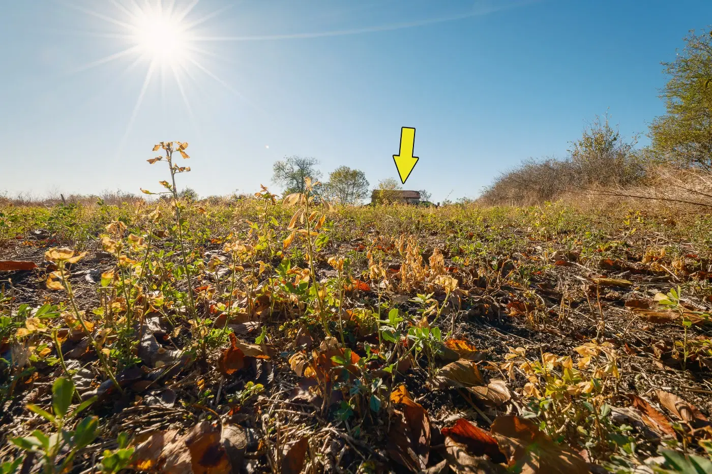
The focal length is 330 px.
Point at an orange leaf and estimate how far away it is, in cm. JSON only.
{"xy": [182, 451], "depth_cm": 35.3}
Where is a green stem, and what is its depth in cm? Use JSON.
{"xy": [87, 330], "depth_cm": 42.2}
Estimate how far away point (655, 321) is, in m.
0.617
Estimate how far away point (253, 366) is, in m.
0.516
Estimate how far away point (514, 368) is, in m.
0.500
